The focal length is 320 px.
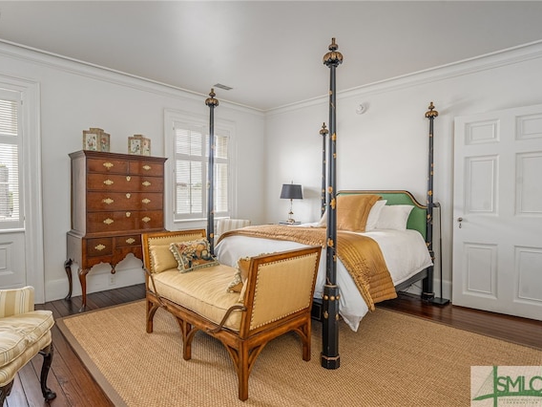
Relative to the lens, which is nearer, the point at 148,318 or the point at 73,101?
the point at 148,318

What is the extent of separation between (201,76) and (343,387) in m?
3.80

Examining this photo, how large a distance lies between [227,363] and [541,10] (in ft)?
12.4

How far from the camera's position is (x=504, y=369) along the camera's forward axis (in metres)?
2.33

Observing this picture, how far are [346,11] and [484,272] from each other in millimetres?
3003

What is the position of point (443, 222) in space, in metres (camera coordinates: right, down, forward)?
(2.08, 0.22, 3.97)

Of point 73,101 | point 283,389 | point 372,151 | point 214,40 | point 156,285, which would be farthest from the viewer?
point 372,151

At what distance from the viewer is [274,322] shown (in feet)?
6.89

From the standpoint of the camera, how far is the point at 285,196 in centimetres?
514

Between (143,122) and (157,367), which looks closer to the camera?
(157,367)

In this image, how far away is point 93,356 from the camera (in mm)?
2437

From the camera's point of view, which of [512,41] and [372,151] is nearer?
[512,41]

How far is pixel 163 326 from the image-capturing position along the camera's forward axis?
9.89 feet

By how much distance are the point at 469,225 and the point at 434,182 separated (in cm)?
67

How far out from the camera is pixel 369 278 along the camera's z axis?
265cm

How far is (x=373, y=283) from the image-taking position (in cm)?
269

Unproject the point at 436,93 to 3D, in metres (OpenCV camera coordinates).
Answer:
(2.04, -1.36, 4.04)

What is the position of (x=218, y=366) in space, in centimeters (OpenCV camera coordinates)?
(-38, 116, 231)

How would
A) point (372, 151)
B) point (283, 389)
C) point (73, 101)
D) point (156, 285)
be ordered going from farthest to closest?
point (372, 151) > point (73, 101) > point (156, 285) > point (283, 389)

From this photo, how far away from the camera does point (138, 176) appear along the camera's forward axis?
12.8 ft

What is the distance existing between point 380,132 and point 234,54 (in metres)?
2.23

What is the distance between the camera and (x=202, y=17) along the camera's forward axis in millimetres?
2801

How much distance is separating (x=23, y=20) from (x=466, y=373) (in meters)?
4.60
